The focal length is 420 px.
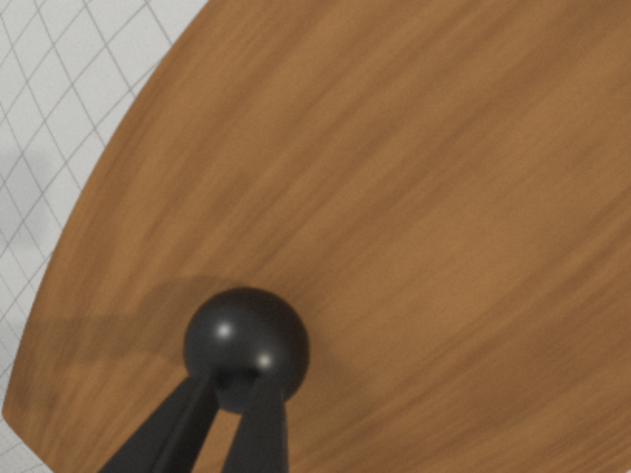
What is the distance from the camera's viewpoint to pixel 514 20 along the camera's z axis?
0.319ft

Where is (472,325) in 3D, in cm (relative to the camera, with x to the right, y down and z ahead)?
(5.0, 2.8, 12.5)

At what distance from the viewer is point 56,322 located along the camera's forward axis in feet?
0.570

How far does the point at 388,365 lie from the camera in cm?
13.6

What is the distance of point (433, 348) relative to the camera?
131 mm

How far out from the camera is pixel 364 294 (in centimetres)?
13.1

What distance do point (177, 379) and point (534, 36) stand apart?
180 millimetres

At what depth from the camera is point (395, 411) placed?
0.141 m

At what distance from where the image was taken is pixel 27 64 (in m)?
0.139

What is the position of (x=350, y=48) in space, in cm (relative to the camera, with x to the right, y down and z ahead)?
(0.9, -5.4, 11.1)

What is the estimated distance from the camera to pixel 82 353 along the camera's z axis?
175 mm

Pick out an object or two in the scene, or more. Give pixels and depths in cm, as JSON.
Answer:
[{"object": "ball", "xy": [246, 345], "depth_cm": 10.5}]

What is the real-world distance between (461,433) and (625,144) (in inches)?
4.64
